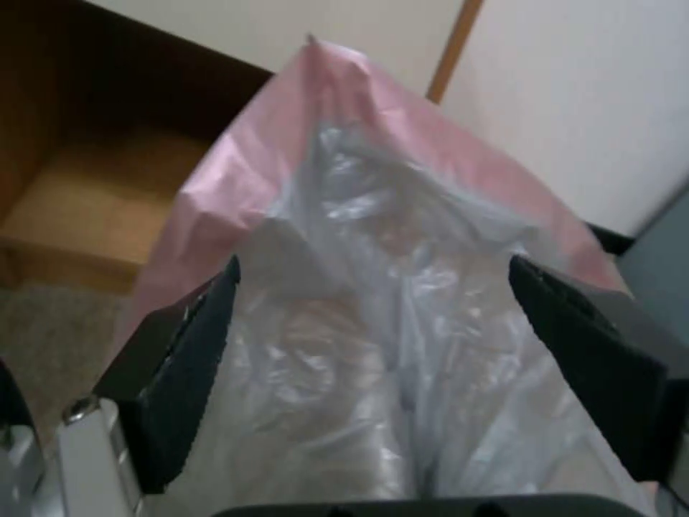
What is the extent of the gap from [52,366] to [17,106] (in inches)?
8.04

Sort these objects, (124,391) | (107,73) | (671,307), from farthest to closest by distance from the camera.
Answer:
1. (671,307)
2. (107,73)
3. (124,391)

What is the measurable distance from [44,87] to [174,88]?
0.591ft

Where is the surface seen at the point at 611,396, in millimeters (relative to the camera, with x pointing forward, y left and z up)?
(80, -61, -24)

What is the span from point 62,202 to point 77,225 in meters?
0.03

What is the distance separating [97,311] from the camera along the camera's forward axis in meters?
0.40

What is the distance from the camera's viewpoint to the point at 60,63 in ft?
1.36

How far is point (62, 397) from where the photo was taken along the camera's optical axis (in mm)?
358

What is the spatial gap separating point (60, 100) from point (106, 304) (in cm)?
19.8

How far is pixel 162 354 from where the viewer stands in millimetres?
79

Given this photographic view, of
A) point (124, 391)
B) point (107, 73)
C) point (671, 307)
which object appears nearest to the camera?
point (124, 391)

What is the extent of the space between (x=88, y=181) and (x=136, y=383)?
43.7cm

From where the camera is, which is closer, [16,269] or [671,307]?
[16,269]

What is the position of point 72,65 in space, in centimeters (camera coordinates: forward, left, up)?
(43.9, 34.7, 18.6)

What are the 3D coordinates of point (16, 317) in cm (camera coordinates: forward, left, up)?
(37.0, 35.3, -4.6)

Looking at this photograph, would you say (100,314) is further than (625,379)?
Yes

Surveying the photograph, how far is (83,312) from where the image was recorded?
0.40m

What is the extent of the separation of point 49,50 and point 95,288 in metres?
0.21

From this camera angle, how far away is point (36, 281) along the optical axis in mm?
387

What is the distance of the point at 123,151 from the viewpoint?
45.2cm

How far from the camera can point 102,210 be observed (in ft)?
1.31

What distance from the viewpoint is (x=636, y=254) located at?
77.7 centimetres

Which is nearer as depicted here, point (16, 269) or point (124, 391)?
point (124, 391)
